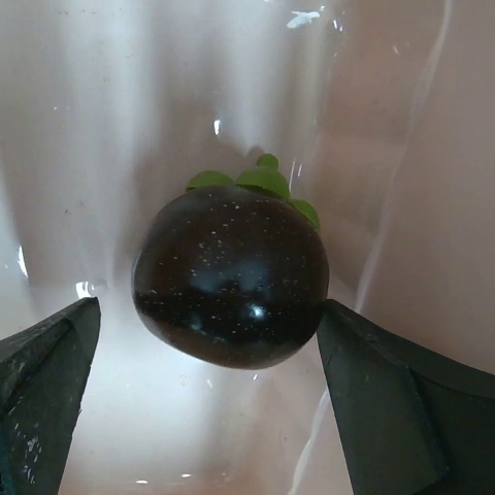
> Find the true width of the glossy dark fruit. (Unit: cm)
6.1
